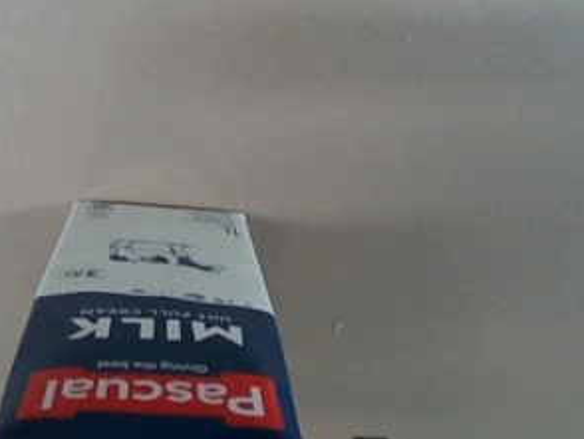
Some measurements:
Measured from the camera, the farther of point (225,326) and point (32,6) is point (32,6).
